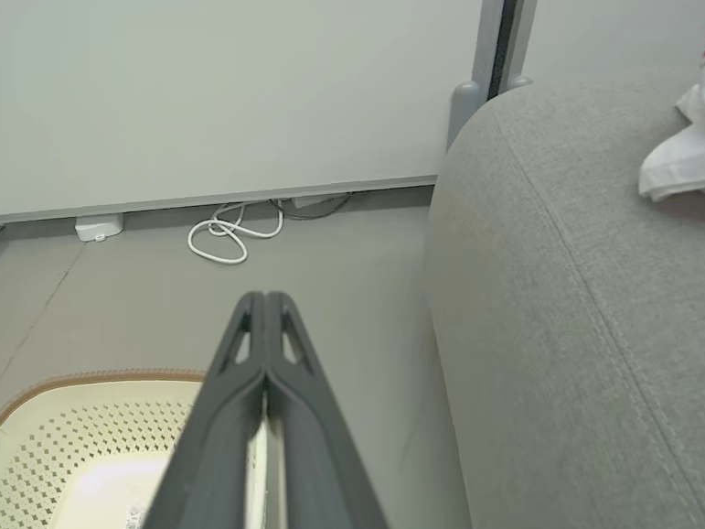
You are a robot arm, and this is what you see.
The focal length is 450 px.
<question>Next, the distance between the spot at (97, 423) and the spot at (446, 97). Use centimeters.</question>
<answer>Roughly 68.7 cm.</answer>
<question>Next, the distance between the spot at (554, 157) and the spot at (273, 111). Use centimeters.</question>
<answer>Roughly 49.4 cm.</answer>
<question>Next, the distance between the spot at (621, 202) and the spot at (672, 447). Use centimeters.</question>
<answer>Roughly 15.4 cm.</answer>
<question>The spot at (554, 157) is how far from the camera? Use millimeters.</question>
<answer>Roughly 359 mm.</answer>
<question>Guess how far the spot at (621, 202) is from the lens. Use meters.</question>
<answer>Roughly 0.303 m.</answer>
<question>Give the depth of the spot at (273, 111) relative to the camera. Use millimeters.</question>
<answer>Roughly 731 mm.</answer>
